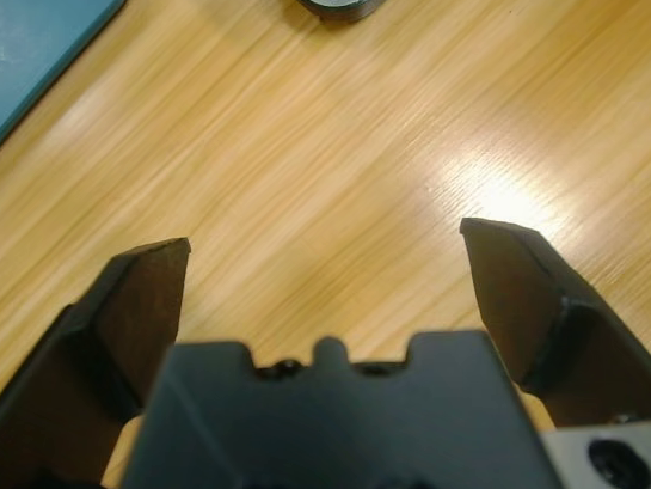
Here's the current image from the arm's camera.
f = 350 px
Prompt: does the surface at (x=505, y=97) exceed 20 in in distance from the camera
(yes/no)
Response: no

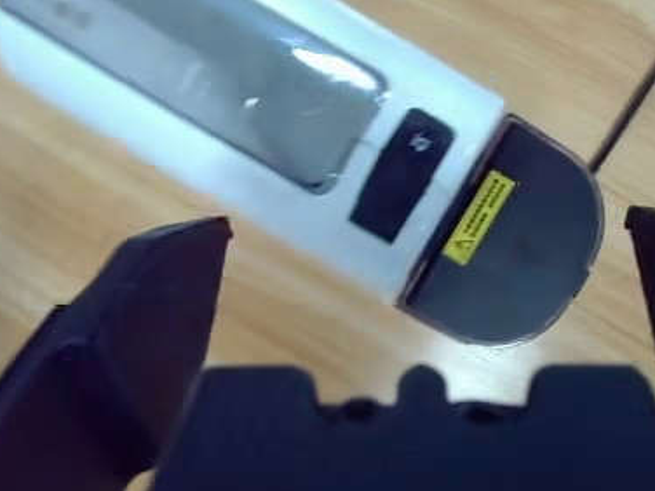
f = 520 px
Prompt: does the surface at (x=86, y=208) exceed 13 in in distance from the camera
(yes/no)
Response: yes

